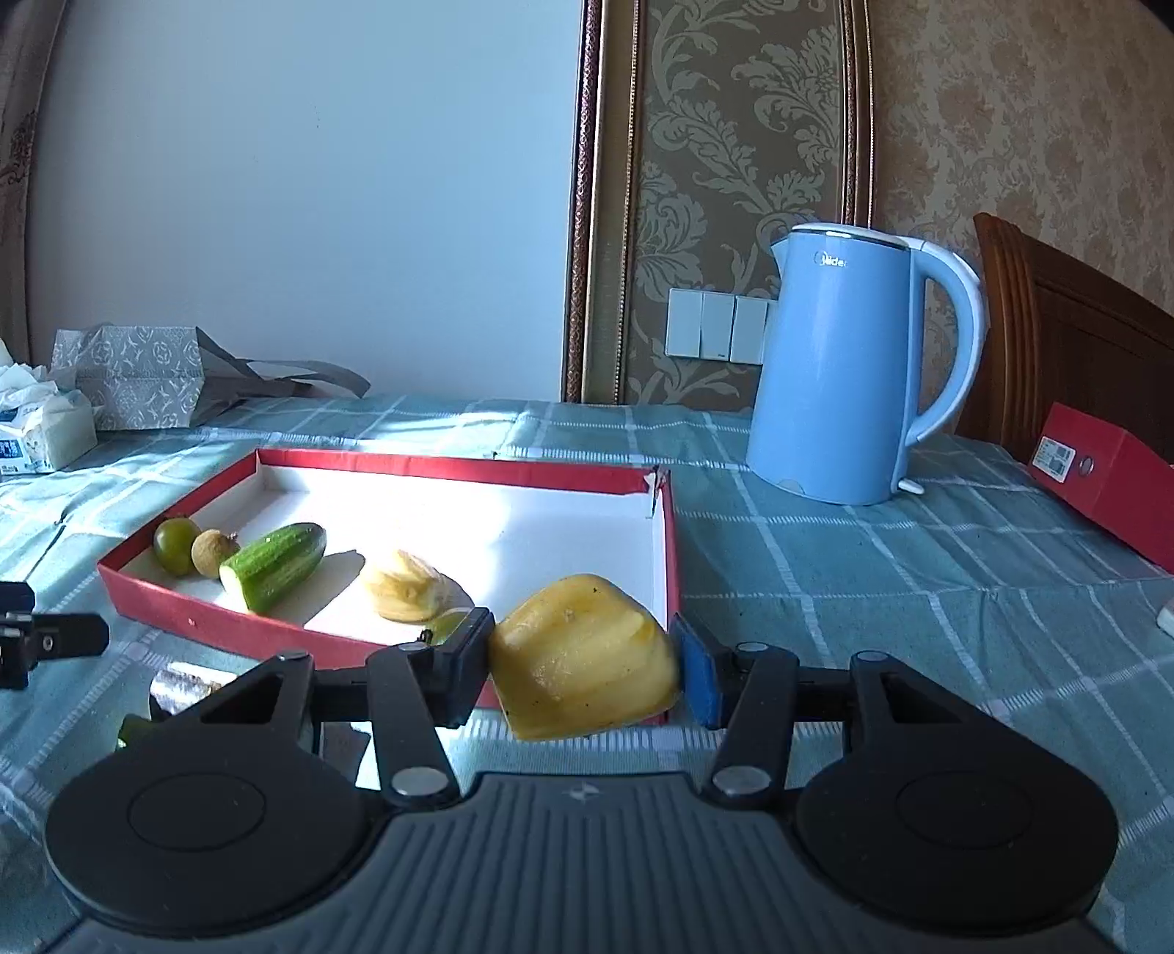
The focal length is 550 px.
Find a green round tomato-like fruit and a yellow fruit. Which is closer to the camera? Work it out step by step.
Green round tomato-like fruit: pixel (177, 534), depth ≈ 26.5 cm
Yellow fruit: pixel (580, 660), depth ≈ 11.9 cm
Comparison: 11.9 < 26.5
Answer: yellow fruit
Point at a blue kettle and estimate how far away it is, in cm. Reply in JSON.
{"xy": [837, 425], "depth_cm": 41.8}
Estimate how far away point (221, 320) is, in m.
0.748
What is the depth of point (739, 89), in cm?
56.3
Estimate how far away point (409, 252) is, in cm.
70.3
